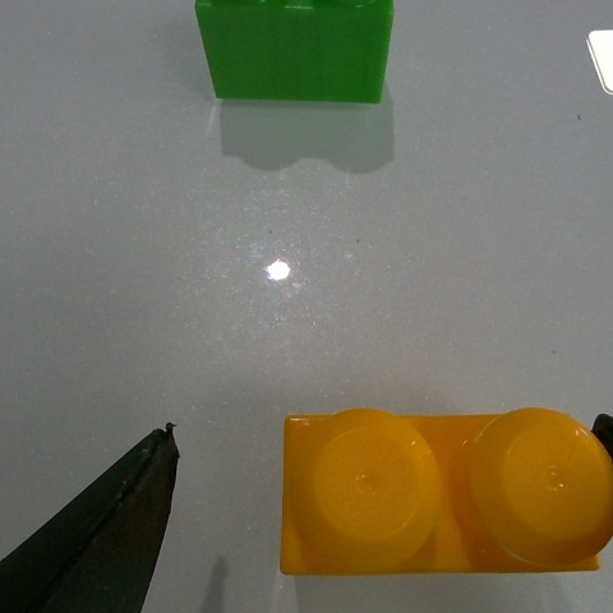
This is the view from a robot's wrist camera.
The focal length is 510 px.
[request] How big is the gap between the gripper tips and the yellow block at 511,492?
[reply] approximately 3.0cm
